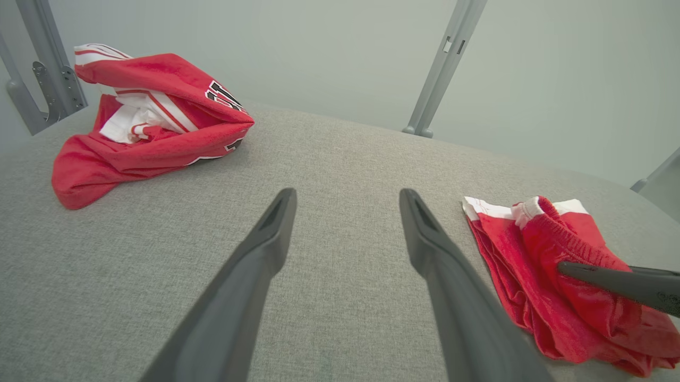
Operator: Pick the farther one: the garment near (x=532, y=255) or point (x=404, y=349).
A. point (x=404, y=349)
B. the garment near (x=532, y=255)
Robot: B.
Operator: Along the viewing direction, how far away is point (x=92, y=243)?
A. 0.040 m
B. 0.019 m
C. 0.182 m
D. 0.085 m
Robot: C.
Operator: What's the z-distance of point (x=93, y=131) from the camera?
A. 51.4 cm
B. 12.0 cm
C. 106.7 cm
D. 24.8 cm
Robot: D.
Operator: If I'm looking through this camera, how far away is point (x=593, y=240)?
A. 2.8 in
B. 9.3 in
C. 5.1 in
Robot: B.
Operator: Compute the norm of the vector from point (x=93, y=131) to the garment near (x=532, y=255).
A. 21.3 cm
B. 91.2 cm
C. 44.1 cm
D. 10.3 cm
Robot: C.
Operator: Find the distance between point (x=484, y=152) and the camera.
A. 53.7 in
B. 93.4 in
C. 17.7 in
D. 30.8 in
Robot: C.
